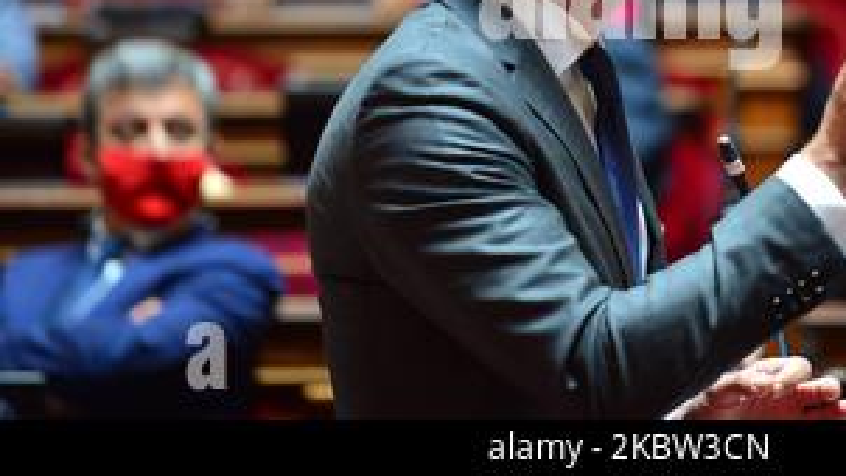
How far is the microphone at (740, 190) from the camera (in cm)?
375.2
